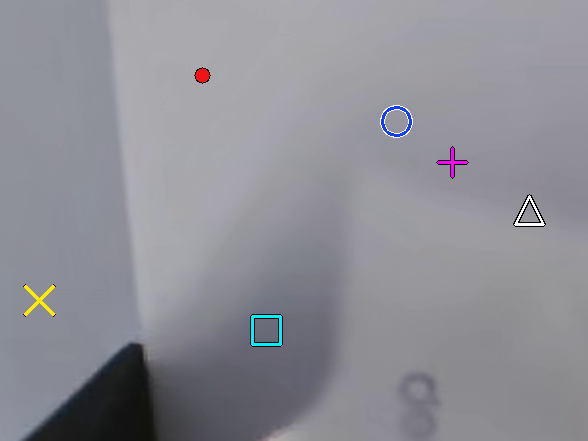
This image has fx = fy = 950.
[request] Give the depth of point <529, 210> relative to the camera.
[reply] Around 10.3 cm
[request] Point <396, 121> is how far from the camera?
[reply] Around 10.2 cm
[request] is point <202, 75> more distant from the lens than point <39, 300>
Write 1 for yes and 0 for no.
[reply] 0
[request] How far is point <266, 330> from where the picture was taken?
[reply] Around 11.1 cm
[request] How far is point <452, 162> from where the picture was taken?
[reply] Around 10.3 cm
